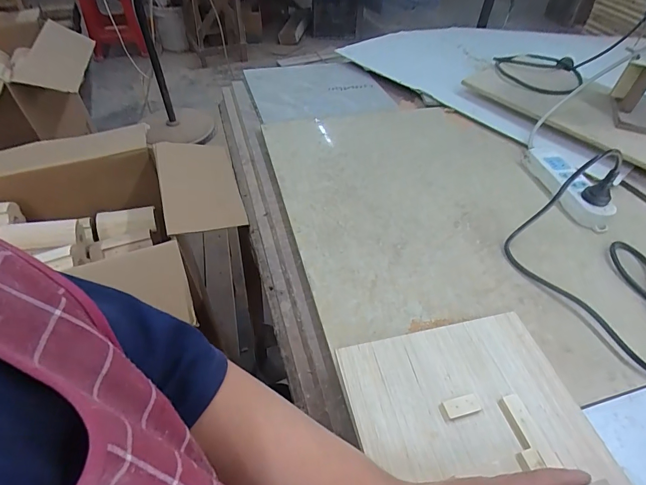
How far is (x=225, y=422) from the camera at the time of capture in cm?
25.4

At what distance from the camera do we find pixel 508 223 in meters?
0.53

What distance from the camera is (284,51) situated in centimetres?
251.5

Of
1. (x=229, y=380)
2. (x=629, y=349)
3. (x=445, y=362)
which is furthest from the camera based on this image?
(x=629, y=349)

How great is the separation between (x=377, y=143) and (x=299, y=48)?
6.407ft

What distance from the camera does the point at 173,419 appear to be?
8.30 inches

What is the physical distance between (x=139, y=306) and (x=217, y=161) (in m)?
0.51

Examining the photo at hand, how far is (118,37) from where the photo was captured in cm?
230.3

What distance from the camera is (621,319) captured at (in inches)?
17.39

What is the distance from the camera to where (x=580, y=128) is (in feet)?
2.14

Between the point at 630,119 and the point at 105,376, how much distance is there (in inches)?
33.84

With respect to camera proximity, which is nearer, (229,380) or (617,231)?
(229,380)

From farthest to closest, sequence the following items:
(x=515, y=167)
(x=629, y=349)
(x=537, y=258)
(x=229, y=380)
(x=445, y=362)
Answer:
(x=515, y=167)
(x=537, y=258)
(x=629, y=349)
(x=445, y=362)
(x=229, y=380)

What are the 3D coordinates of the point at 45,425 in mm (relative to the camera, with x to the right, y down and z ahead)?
(-110, 72, 146)

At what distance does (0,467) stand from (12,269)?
0.09m

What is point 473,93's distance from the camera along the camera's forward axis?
77.8 cm

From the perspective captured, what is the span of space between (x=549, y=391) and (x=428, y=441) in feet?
0.45

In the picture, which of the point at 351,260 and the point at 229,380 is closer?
the point at 229,380

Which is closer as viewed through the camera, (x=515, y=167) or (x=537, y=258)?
(x=537, y=258)

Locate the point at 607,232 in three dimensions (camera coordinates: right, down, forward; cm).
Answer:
(41.4, -1.5, 53.6)

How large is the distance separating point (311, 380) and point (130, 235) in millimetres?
464

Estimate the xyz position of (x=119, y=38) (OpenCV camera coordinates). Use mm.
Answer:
(-1245, -1248, 2255)

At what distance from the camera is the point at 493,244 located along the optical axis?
0.51 meters
